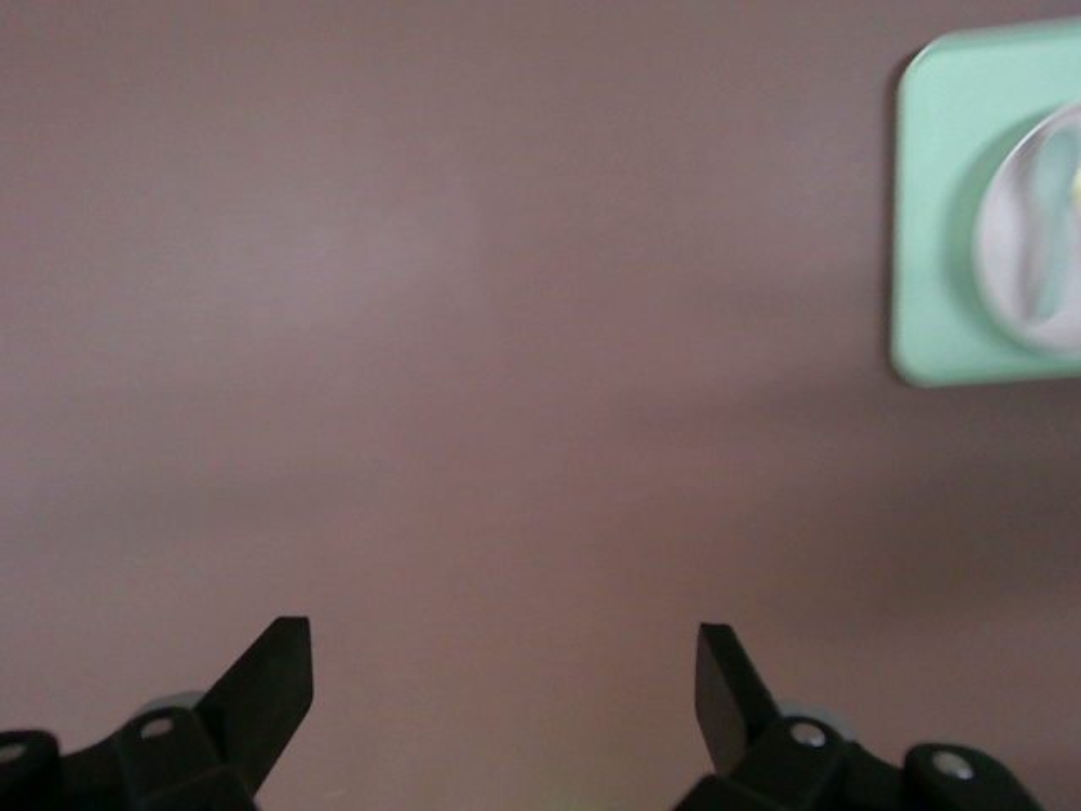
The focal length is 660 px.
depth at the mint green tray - 50.4 cm
